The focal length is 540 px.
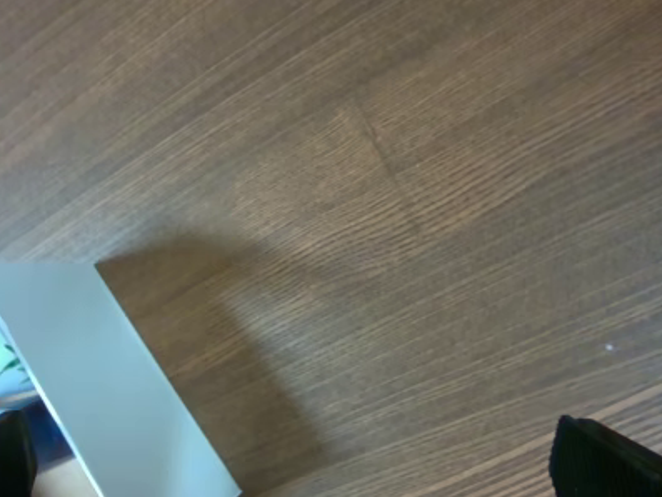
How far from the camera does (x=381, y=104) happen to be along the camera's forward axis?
329 mm

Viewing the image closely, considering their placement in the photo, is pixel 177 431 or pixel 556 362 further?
pixel 177 431

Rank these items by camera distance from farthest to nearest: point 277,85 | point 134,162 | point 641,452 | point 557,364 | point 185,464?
point 134,162 > point 277,85 > point 185,464 > point 557,364 > point 641,452

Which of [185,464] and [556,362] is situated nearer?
[556,362]

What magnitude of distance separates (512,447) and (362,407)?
3.33 inches

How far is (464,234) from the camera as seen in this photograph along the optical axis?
12.30 inches

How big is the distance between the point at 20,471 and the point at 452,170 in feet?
0.89

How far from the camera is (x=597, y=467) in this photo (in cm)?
8.4

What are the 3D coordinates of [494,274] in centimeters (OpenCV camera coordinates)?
(9.1, 1.4, 30.7)

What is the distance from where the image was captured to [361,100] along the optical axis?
33.2 cm

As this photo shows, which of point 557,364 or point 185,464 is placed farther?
point 185,464

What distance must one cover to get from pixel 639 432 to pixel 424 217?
6.21 inches

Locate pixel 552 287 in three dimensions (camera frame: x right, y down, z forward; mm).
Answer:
(120, 21, 299)

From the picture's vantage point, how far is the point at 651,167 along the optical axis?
0.29 m

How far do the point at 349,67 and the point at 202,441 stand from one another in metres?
0.25

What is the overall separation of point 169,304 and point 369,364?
0.454 ft

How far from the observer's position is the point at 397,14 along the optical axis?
32.9 centimetres

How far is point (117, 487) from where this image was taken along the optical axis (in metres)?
0.27

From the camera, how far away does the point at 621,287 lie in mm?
291

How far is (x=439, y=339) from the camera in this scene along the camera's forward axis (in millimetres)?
312

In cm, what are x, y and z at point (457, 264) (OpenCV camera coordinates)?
(7.2, 0.9, 31.3)

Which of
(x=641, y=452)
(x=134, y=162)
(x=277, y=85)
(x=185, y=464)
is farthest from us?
(x=134, y=162)

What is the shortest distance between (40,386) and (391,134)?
238mm
